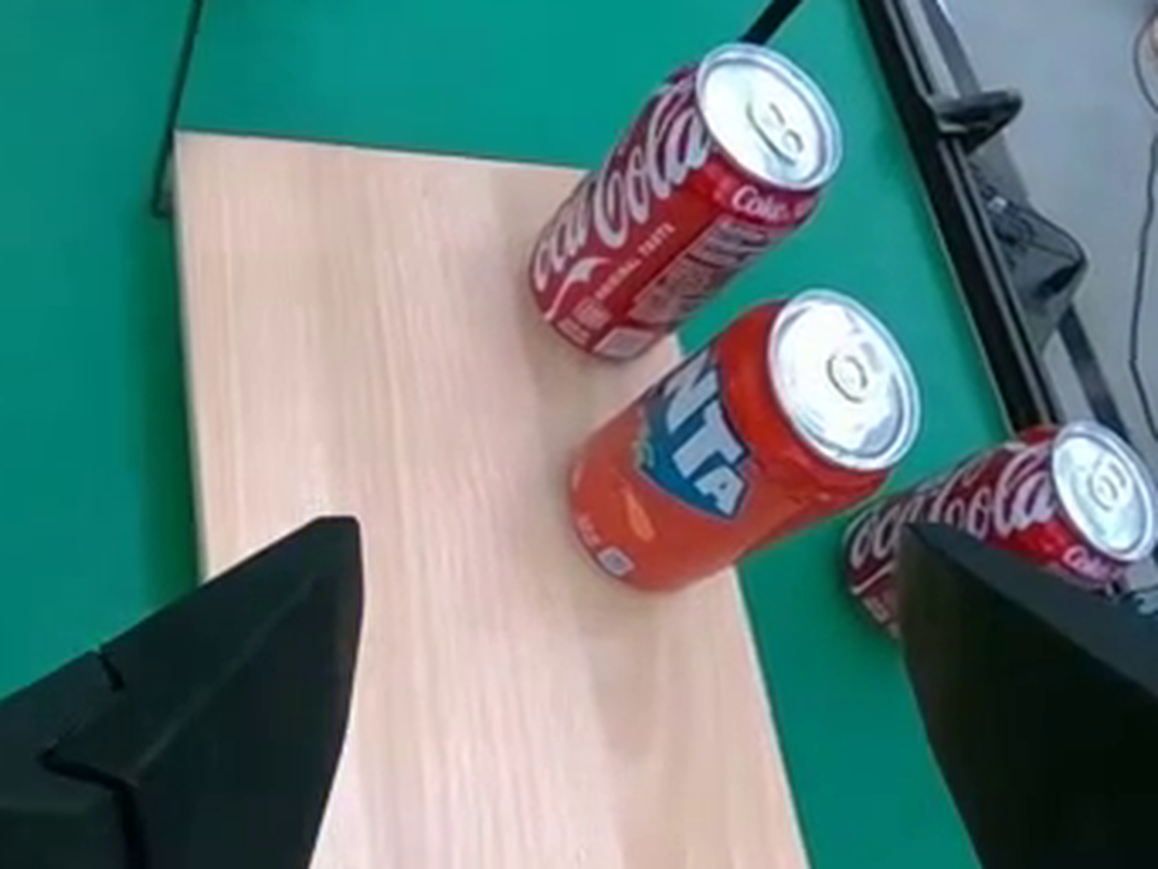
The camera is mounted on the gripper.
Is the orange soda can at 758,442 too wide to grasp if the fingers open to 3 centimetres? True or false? true
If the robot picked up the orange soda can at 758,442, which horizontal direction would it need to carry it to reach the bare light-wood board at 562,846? left
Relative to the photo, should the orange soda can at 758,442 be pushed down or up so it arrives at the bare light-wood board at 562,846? down
